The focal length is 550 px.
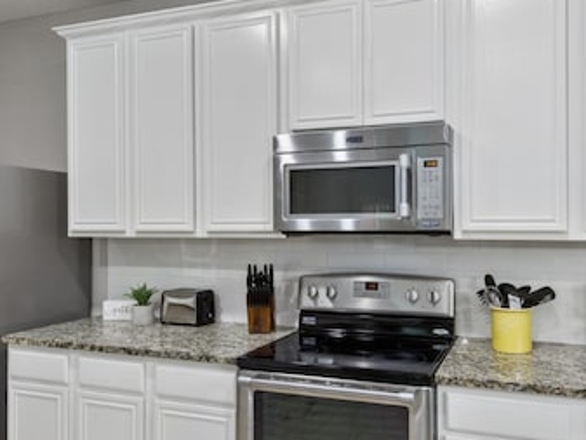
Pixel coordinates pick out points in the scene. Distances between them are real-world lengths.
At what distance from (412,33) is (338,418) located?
1.55 meters

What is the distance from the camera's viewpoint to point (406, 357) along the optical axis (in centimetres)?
206

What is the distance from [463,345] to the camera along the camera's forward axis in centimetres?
224

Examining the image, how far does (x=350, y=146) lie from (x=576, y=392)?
1248 millimetres

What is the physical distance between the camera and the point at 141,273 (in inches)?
128

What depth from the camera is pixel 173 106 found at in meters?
2.76

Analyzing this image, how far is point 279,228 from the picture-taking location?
7.92 feet

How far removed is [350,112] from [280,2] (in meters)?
0.60

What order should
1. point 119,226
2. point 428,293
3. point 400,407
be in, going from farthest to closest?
point 119,226 → point 428,293 → point 400,407

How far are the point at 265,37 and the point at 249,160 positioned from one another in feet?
1.83

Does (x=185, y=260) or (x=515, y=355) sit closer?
(x=515, y=355)

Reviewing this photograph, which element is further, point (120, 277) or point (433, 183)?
point (120, 277)

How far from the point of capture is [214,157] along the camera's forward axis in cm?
265

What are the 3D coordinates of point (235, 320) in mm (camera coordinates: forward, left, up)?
(2966, 296, -542)

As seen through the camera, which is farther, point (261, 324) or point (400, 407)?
point (261, 324)

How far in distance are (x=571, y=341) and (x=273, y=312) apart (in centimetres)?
137

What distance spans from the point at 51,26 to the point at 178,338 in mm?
2273

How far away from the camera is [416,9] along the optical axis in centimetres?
224

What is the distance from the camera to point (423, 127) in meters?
2.12

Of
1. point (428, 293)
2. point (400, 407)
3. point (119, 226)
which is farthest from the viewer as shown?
point (119, 226)

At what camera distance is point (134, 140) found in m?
2.86

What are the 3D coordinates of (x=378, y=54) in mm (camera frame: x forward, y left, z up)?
(2301, -364, 692)

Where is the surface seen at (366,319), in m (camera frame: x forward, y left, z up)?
(2.42, -0.33, -0.45)
